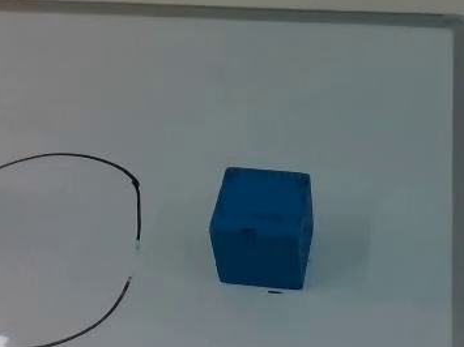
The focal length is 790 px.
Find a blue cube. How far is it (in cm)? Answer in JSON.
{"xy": [262, 228], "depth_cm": 42.7}
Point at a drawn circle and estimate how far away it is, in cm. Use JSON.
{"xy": [32, 249], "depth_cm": 49.1}
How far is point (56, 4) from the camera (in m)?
0.66
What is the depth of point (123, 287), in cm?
46.9
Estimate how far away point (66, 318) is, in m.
0.46
